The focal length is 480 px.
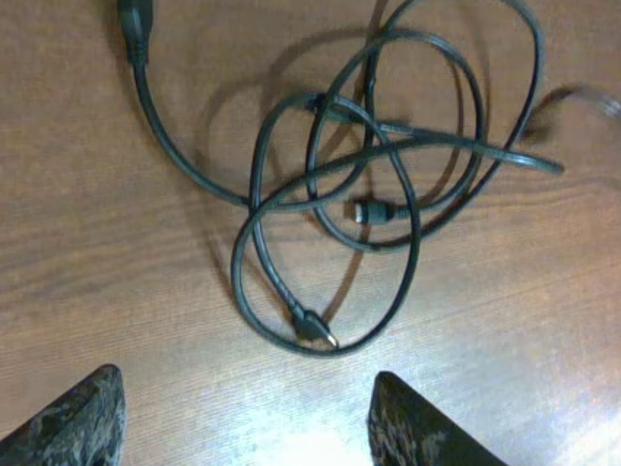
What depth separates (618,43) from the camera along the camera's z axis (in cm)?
51.6

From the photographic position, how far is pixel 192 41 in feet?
0.802

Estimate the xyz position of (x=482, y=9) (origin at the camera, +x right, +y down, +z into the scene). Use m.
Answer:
(0.135, -0.177, 0.387)

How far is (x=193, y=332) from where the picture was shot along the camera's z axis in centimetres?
24.5

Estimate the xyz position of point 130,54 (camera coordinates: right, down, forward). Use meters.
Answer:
(-0.088, -0.087, 0.222)

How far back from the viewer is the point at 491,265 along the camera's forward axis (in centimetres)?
39.3

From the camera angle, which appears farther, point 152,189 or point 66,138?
point 152,189

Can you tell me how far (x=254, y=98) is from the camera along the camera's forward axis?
267mm

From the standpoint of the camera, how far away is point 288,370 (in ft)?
0.920

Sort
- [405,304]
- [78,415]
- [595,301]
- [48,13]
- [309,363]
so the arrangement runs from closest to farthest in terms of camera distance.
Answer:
[78,415], [48,13], [309,363], [405,304], [595,301]

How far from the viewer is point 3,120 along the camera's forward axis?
0.193m

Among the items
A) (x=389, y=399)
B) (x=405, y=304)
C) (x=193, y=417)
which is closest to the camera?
(x=389, y=399)

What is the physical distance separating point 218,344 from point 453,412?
204 mm

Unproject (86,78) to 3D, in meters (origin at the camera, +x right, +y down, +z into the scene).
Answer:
(-0.106, -0.074, 0.213)

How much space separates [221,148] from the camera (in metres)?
0.255

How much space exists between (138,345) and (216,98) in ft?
0.446

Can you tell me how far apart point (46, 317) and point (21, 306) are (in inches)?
0.47

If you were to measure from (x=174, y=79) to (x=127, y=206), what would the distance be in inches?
2.79

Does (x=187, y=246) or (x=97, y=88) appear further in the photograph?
(x=187, y=246)

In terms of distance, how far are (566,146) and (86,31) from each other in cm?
41.7

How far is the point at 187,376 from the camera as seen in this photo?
24.4cm

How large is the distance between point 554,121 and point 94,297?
0.414 m

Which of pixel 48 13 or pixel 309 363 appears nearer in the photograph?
pixel 48 13
